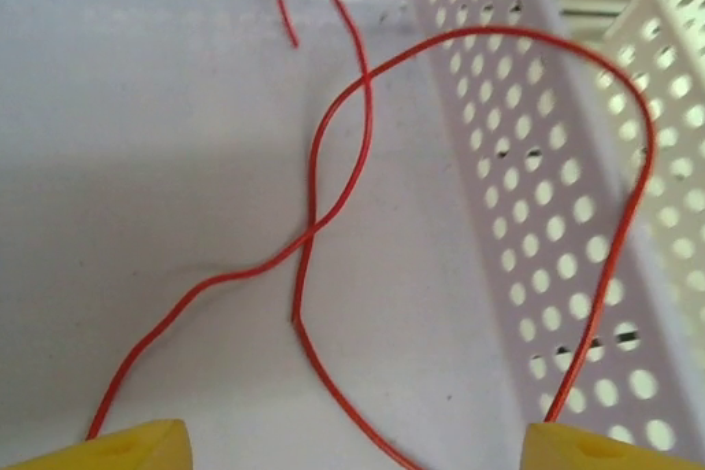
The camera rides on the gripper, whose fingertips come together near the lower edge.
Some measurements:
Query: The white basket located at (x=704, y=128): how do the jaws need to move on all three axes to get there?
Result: right: 13.7 cm, then up: 2.2 cm, then forward: 14.0 cm
